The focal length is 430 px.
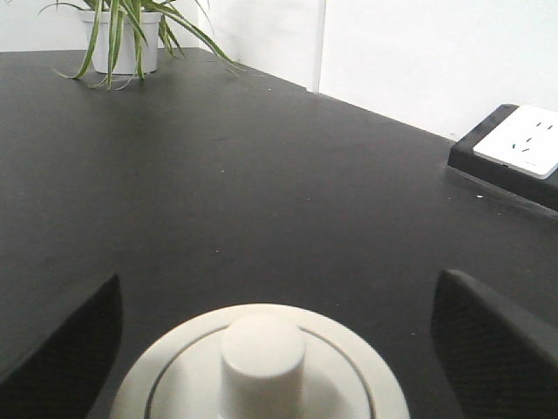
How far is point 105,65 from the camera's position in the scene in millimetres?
961

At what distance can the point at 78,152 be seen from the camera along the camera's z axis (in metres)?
0.517

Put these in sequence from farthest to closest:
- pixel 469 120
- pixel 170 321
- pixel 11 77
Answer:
pixel 11 77 → pixel 469 120 → pixel 170 321

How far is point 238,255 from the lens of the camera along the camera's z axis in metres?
0.327

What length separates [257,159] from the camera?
51.8cm

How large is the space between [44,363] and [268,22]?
105.2 centimetres

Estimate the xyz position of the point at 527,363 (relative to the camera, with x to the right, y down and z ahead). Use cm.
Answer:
(4.3, 3.0, 7.7)

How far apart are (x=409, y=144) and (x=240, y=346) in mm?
523

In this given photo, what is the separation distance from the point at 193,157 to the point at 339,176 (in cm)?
17.7

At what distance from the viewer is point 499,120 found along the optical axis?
19.94 inches

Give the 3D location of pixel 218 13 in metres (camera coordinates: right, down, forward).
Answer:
(-0.194, -0.540, 1.275)

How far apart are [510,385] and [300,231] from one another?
0.282m

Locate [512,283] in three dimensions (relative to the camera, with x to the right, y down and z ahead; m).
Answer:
(0.162, 0.062, 0.308)

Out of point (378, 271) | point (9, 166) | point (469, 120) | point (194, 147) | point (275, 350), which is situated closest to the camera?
point (275, 350)

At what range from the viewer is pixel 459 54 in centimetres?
58.3

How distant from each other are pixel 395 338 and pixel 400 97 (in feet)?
1.697

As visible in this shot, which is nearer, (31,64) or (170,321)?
(170,321)

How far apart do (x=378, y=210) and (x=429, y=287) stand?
117mm

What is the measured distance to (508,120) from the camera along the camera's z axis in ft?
1.620

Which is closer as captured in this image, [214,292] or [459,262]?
[214,292]

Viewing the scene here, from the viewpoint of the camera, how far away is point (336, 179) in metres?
0.471

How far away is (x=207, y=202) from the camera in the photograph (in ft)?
1.337

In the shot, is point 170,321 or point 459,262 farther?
point 459,262
